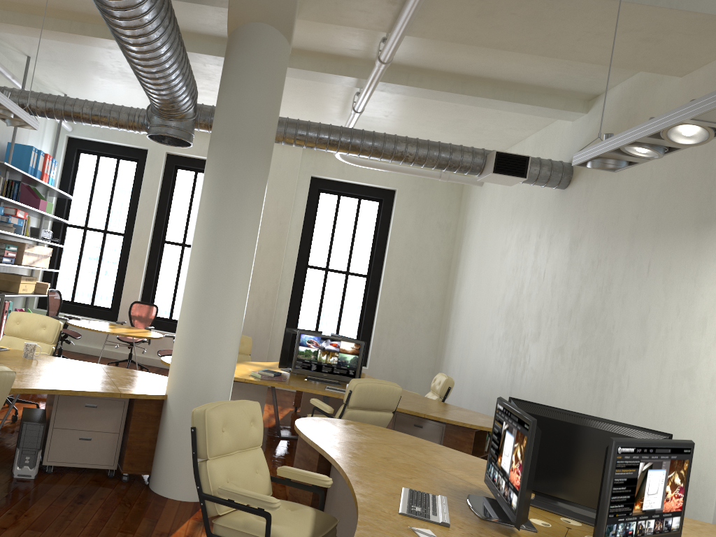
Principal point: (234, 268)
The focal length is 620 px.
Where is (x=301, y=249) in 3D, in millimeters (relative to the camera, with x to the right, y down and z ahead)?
(1257, -358, 11535)

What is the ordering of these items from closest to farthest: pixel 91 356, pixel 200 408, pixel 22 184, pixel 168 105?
pixel 200 408
pixel 168 105
pixel 22 184
pixel 91 356

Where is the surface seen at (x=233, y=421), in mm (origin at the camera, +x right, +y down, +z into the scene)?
(-5, 837, 3398)

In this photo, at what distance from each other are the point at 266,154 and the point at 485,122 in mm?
4799

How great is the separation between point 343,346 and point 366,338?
424 cm

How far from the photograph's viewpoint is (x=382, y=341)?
11216 millimetres

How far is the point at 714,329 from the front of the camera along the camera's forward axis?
4530 mm

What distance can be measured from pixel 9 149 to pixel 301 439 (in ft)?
22.8

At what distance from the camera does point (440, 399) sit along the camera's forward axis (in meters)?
7.83

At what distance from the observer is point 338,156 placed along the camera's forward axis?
9912mm

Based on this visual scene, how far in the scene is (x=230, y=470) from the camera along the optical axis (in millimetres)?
3315

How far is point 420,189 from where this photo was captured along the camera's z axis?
11.3 metres

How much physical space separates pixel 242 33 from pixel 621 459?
12.4 feet

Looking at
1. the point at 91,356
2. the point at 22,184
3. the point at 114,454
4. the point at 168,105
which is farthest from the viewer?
the point at 91,356

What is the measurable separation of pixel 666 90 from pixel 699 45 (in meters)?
0.84

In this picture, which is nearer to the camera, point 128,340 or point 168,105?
point 168,105

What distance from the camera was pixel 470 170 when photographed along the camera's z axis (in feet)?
23.8

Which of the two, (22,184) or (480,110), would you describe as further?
(22,184)

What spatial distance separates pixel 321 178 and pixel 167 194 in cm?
290

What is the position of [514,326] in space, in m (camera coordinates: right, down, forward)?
(3.63, 0.74, 8.01)

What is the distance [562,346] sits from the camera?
6.69m

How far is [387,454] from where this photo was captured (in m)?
4.11

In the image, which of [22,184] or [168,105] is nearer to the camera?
[168,105]
